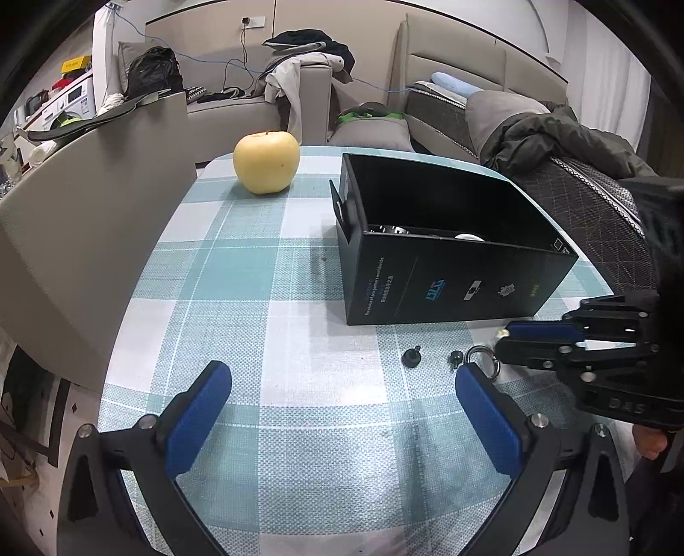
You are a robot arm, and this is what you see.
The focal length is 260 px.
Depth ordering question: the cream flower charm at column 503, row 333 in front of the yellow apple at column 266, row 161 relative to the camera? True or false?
true
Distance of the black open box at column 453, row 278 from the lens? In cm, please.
Estimated at 14 cm.
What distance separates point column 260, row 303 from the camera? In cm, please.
Looks like 18 cm.
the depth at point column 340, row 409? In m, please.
That's 0.13 m.
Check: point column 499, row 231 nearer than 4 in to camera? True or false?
false
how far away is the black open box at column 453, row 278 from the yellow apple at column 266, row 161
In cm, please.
I'd say 21 cm.
